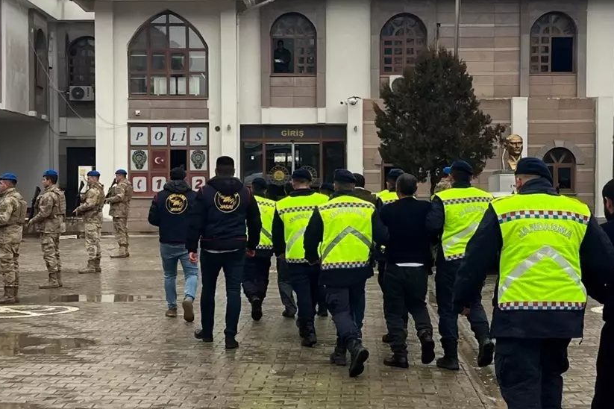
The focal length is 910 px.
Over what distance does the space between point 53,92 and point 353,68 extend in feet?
43.2

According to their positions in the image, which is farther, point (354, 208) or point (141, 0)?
point (141, 0)

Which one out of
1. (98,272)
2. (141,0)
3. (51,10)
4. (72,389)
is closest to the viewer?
(72,389)

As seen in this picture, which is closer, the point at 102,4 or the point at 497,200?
the point at 497,200

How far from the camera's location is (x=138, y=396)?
7.44m

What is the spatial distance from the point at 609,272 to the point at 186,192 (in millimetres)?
7221

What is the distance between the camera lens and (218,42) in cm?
3021

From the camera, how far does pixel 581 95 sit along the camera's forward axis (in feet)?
98.8

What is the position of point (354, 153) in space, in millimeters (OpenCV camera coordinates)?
(1564, -1700, 30124)

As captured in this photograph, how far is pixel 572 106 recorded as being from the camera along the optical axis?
98.2 feet

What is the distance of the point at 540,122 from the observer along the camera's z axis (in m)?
30.0

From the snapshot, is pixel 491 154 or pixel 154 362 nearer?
pixel 154 362

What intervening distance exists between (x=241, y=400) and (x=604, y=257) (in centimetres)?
331

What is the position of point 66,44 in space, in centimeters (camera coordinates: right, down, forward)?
(-963, -643, 3679)

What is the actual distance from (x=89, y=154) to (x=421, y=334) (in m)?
30.6

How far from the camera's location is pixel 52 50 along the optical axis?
3651 centimetres

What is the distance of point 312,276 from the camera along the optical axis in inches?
413

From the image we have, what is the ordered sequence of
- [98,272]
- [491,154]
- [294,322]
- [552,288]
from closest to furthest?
[552,288], [294,322], [98,272], [491,154]

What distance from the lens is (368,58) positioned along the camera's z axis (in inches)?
1193

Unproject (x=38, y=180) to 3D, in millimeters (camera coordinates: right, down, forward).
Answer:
(-10520, -932, 36192)

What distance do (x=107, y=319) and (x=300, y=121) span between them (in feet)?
64.9

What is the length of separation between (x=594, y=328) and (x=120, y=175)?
11.6 metres

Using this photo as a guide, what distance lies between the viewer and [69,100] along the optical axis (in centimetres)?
3651
